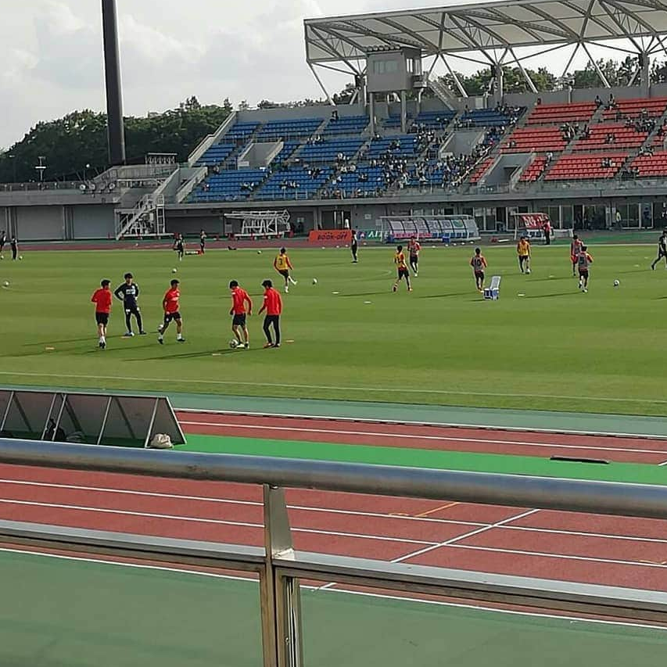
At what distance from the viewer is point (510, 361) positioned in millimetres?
24415

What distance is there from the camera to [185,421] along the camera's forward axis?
19.3 m

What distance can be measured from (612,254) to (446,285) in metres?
17.4

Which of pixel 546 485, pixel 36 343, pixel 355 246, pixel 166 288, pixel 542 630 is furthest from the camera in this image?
pixel 355 246

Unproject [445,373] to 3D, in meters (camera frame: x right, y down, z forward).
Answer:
(2.00, 0.71, 23.36)

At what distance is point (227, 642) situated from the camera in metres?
3.12

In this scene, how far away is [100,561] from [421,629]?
2.63 ft

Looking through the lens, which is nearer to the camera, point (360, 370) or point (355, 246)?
point (360, 370)

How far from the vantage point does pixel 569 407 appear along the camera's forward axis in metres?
19.2

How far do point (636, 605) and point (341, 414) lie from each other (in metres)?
16.9

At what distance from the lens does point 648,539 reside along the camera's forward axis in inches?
134

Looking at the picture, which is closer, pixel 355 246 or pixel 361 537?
pixel 361 537

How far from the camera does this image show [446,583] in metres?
2.58

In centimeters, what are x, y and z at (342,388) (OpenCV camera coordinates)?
(16, 92, 2186)

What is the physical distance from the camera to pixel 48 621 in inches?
133

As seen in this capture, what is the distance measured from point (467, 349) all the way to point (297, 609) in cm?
2375

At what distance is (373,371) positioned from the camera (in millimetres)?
23939

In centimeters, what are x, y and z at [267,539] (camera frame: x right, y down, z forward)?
(-14, 44, 280)

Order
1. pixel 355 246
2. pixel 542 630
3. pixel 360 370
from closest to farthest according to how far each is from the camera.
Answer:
pixel 542 630, pixel 360 370, pixel 355 246

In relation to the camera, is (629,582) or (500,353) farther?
(500,353)

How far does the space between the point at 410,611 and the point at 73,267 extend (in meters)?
59.5

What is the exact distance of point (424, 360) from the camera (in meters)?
25.0

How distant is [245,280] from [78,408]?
99.6 ft
